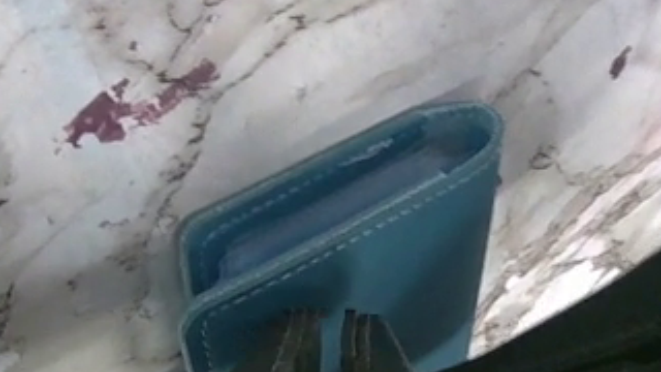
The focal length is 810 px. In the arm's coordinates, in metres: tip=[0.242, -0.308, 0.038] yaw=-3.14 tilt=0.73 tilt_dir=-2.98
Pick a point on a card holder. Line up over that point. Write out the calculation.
Card holder: pixel (376, 224)
Going straight down, the gripper lands at: (313, 315)
Offset right in the picture ≈ 0.016 m
Offset up in the picture ≈ 0.014 m
Picture right, in the arm's axes = (cos(yaw), sin(yaw)) = (cos(-3.14), sin(-3.14)) = (-1.000, -0.002)
Picture up, in the arm's axes = (-sin(yaw), cos(yaw)) = (0.002, -1.000)
Move = offset right · picture right + offset up · picture up = 0.016 · (-1.000, -0.002) + 0.014 · (0.002, -1.000) = (-0.016, -0.014) m
Target = tip + move = (0.242, -0.308) + (-0.016, -0.014) = (0.226, -0.322) m
Distance to move = √((-0.016)² + (-0.014)²) = 0.021 m
Already lined up (within 0.02 m)? 0.021 ≥ 0.02, so no
